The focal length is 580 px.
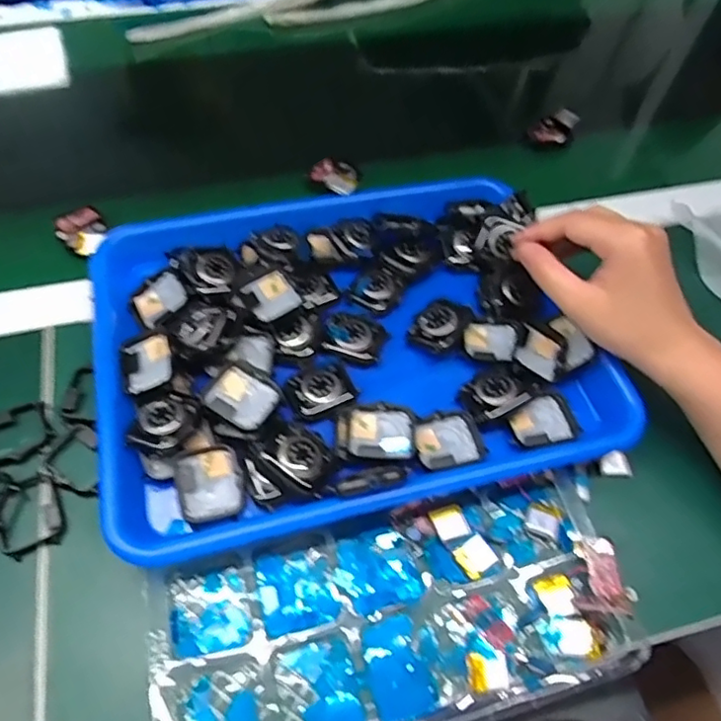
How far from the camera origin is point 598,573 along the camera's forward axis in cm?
33.9

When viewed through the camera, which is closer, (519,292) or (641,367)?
(641,367)

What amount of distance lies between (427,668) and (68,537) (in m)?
0.222

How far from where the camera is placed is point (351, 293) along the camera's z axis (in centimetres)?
42.3

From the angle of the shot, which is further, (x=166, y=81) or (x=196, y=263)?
(x=166, y=81)

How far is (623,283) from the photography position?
358 millimetres

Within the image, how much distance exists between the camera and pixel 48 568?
0.331 m

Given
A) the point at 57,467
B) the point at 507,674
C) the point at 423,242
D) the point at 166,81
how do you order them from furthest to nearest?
the point at 166,81 → the point at 423,242 → the point at 57,467 → the point at 507,674

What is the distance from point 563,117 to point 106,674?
0.586 meters

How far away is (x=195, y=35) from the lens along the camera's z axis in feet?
2.130

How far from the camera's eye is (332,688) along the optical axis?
31.0cm

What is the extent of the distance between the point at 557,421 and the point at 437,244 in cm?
16.0

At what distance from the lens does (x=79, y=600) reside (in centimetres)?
33.7

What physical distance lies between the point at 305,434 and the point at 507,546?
138 mm

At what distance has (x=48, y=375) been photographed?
0.396m

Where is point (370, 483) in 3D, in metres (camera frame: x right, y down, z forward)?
(0.005, 0.067, 0.318)

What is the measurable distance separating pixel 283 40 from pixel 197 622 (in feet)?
2.038

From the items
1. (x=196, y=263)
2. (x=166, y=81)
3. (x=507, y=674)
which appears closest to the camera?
(x=507, y=674)

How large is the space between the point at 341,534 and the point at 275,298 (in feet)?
0.525

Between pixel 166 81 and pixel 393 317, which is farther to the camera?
pixel 166 81

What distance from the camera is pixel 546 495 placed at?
1.215 ft

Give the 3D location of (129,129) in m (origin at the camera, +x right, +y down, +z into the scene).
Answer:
(-0.451, -0.449, 1.120)

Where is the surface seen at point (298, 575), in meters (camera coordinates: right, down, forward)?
(-0.036, 0.124, 0.336)
